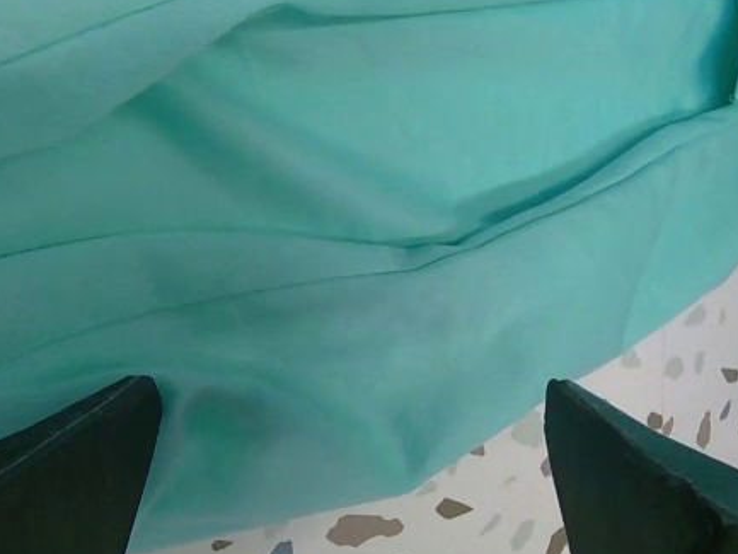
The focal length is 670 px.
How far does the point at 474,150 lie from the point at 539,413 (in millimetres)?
111

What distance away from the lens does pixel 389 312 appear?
197 mm

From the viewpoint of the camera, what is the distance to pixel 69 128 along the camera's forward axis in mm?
134

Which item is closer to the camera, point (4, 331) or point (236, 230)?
point (4, 331)

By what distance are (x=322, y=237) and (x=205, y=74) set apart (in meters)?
0.06

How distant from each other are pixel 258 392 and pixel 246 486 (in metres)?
0.03

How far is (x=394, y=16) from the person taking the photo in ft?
0.64

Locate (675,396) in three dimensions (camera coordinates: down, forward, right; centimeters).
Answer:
(5.7, 31.3, 14.7)

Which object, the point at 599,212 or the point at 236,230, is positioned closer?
the point at 236,230

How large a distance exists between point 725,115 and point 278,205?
0.20 metres

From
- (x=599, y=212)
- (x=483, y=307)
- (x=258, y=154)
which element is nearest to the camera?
(x=258, y=154)

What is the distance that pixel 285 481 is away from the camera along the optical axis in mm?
187

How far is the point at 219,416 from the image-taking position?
0.583ft

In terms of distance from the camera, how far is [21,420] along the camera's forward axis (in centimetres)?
15.8

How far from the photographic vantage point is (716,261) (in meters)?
0.28

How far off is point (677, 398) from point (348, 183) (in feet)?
0.70

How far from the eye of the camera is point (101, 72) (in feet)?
0.43

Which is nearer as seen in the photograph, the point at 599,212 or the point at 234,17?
the point at 234,17

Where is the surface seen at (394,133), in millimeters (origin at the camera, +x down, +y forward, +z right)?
(-44, 203, 8)

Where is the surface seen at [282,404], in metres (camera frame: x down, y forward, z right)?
(0.035, 0.184, -0.024)

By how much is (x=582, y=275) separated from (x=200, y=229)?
0.13m

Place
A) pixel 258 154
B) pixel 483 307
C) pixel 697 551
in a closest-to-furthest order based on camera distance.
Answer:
1. pixel 697 551
2. pixel 258 154
3. pixel 483 307

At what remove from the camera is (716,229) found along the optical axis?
11.04 inches
